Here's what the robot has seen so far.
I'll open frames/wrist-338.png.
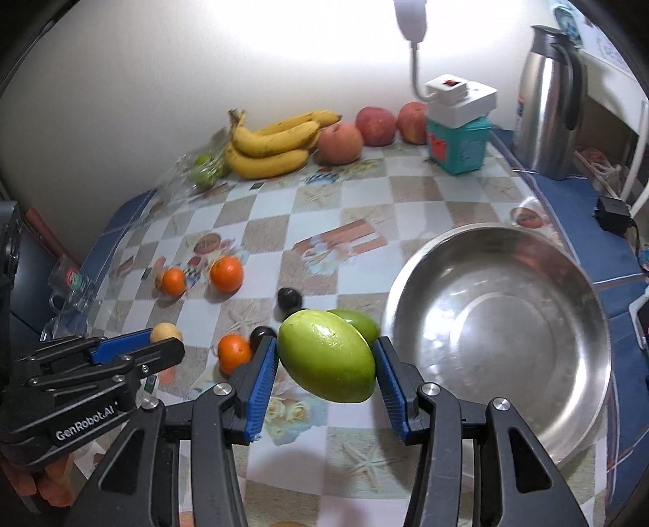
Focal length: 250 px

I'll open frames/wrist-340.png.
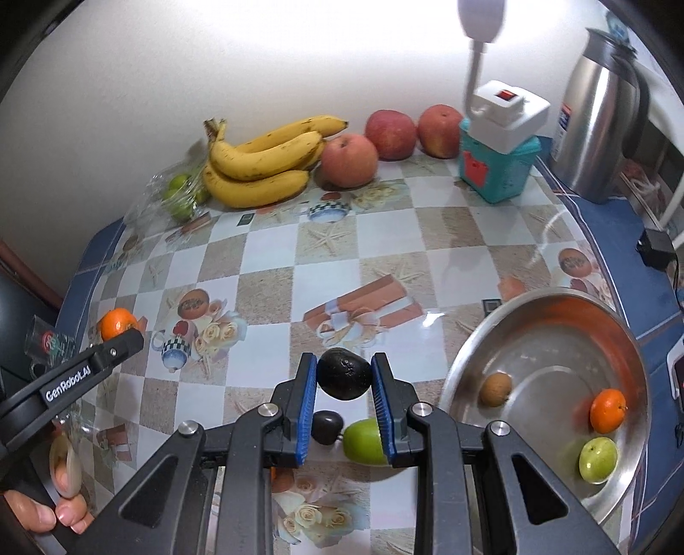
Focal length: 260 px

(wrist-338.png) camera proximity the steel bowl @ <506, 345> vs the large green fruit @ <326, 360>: large green fruit
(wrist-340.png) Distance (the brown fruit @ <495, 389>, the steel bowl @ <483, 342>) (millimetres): 36
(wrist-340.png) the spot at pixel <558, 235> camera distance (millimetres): 223
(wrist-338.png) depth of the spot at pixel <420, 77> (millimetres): 329
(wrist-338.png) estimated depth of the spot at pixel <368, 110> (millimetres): 352
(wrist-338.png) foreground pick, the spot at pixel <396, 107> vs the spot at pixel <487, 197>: spot at pixel <487, 197>
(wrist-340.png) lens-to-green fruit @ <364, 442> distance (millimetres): 152
